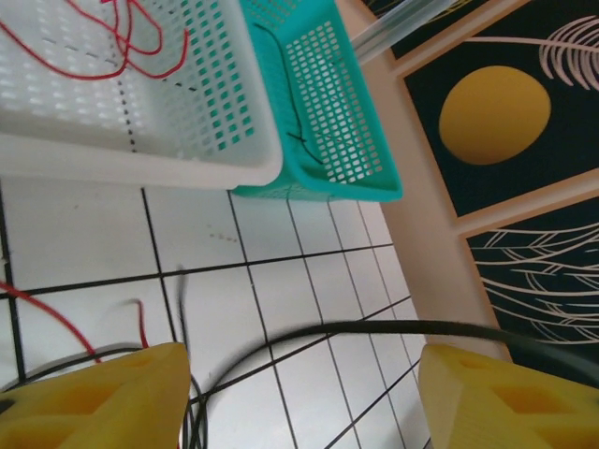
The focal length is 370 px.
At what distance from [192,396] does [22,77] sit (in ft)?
0.862

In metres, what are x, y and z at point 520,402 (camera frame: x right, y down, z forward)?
(0.044, 0.035, 0.073)

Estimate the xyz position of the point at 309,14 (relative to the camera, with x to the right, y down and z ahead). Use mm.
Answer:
(18, -326, 564)

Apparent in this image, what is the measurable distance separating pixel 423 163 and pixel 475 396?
0.721 metres

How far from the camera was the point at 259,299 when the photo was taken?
14.71 inches

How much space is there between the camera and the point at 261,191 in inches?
14.68

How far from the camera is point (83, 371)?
2.90 inches

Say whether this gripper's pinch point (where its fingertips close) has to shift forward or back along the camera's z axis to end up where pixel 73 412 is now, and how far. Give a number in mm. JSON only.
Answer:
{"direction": "back", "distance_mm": 28}

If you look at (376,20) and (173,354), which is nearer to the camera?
(173,354)

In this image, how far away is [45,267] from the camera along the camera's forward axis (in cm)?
23.4

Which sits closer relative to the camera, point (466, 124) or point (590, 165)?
point (590, 165)

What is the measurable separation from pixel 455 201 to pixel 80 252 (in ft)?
2.098

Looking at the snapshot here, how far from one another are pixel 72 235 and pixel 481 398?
26.7 cm

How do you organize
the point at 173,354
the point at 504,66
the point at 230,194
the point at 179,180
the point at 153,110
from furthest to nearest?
the point at 504,66 → the point at 230,194 → the point at 153,110 → the point at 179,180 → the point at 173,354

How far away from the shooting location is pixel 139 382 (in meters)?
0.070

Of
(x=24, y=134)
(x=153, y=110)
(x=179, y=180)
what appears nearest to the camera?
(x=179, y=180)

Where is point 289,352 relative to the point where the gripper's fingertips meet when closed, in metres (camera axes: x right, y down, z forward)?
(-0.010, 0.095, 0.287)

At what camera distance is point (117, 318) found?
25.8 centimetres

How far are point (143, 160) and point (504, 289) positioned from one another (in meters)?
0.661

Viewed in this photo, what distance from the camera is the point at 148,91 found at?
13.42 inches

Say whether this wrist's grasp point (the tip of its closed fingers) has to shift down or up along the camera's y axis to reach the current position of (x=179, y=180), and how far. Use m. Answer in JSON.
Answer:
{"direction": "up", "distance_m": 0.061}

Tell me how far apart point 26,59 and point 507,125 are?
690 millimetres

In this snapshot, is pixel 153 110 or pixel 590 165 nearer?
pixel 153 110

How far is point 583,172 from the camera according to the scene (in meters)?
0.589

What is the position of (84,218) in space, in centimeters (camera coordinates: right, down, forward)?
(-15.3, -0.6, 26.4)

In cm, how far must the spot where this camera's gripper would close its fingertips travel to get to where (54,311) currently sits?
20.3

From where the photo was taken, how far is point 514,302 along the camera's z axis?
64.5 cm
